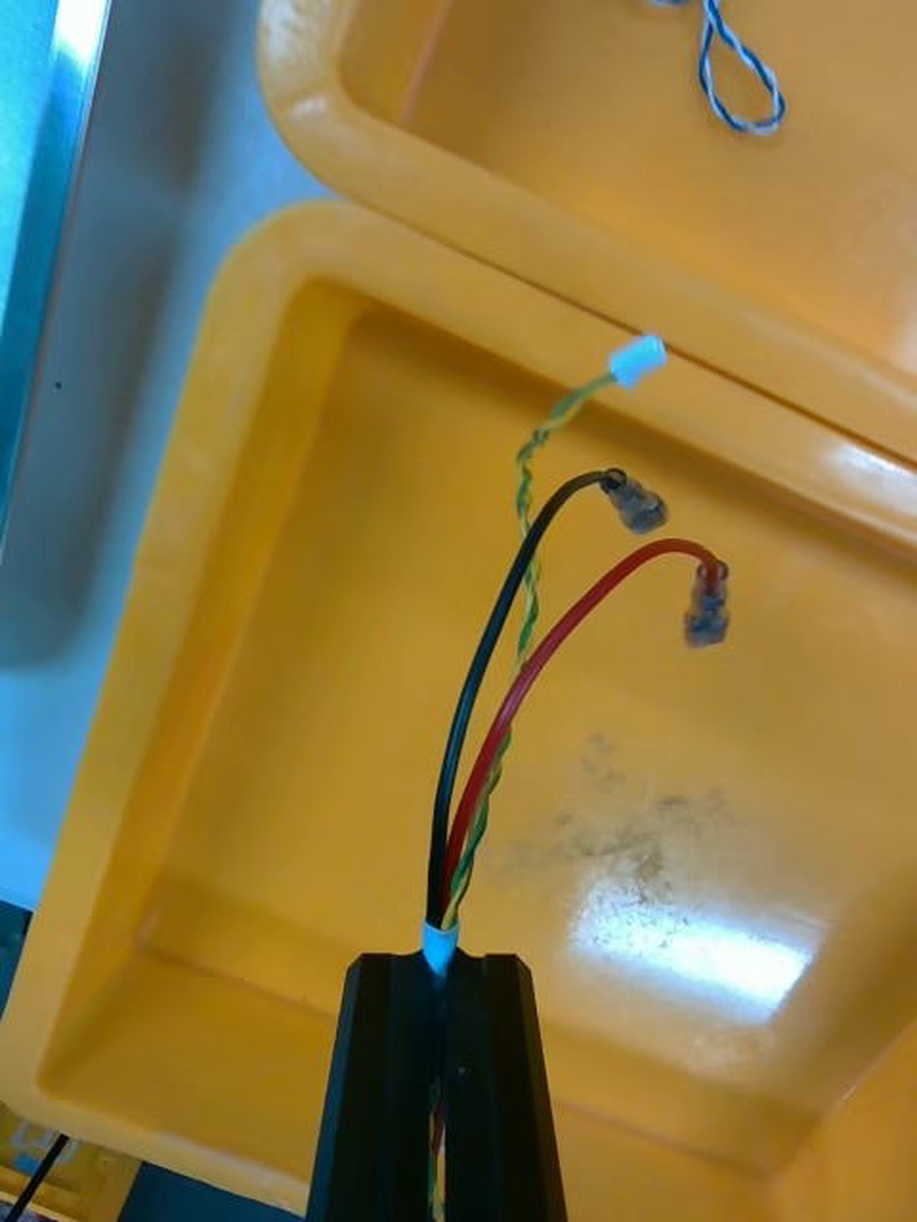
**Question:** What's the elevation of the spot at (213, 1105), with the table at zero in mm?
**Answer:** 49 mm

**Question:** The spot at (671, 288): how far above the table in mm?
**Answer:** 63 mm

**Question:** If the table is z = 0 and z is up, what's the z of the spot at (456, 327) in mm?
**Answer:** 65 mm

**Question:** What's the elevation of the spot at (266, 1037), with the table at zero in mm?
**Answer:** 18 mm

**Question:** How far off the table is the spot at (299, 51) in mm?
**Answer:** 67 mm

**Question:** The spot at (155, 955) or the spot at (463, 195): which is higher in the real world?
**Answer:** the spot at (463, 195)

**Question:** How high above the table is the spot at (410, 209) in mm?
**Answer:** 67 mm

